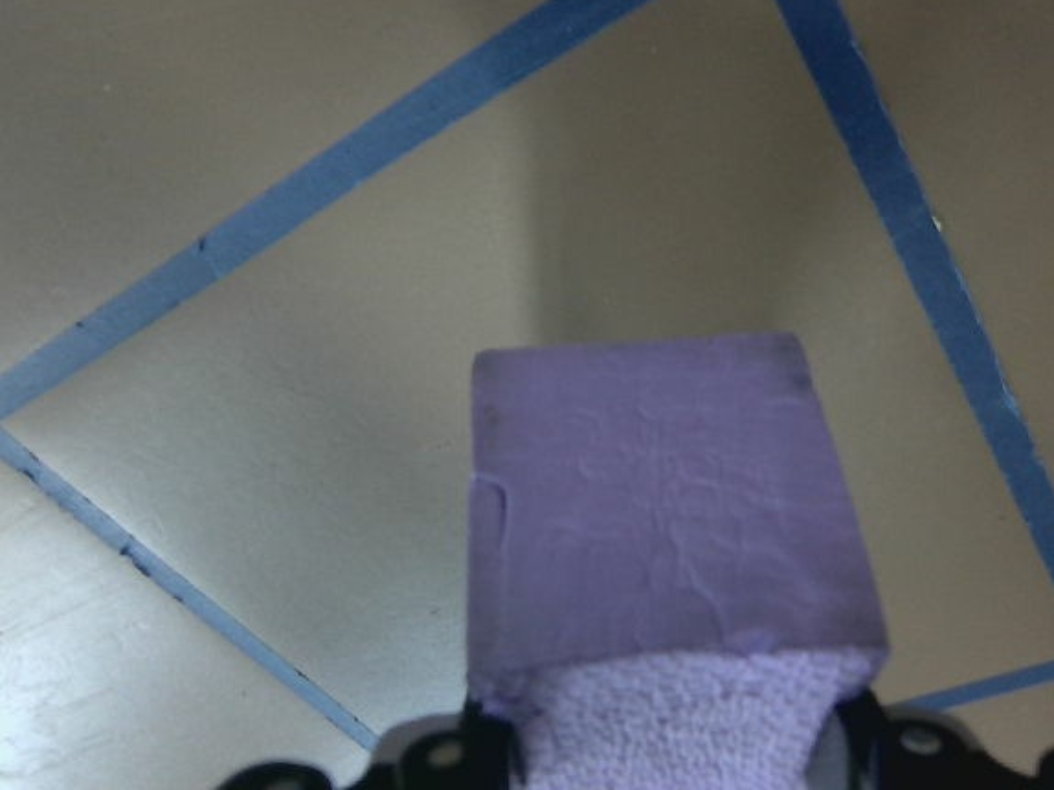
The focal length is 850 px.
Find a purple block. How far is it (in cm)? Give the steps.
Pixel: (665, 517)
Endpoints: (469, 562), (869, 562)
Size in the image = 869 - 469 = 400 px
Physical size ~ 6.0 cm
Depth = focal length * physical size / size in the image = 850 * 6.0 / 400 = 12.8 cm
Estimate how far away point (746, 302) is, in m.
0.20
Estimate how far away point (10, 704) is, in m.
0.32
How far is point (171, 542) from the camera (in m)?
0.26
